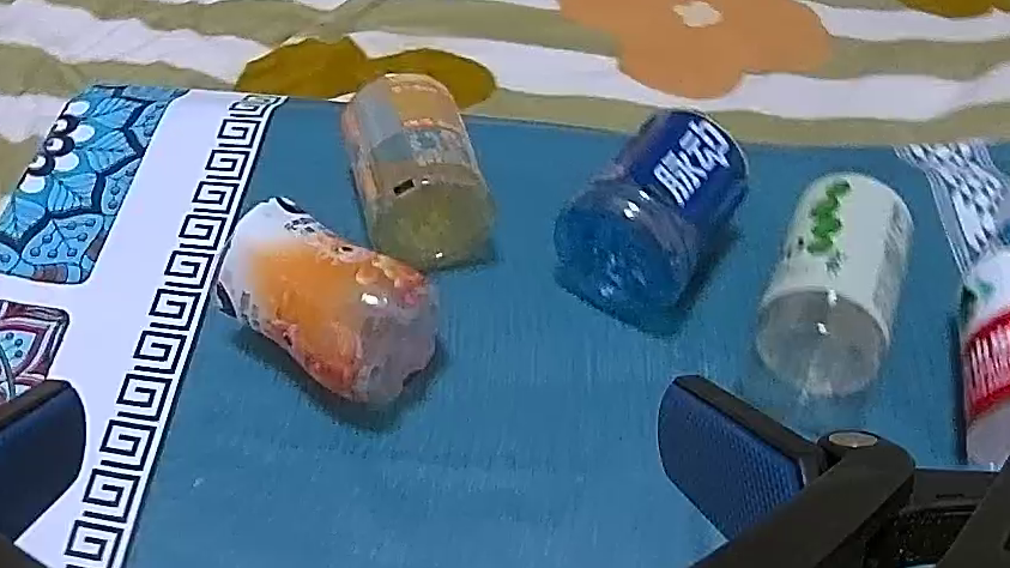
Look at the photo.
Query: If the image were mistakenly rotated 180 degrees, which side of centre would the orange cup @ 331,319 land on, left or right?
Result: Right
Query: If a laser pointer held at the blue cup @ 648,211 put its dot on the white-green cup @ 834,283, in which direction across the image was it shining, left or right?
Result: Right
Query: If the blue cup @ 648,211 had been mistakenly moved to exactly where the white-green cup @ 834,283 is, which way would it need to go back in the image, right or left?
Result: Left
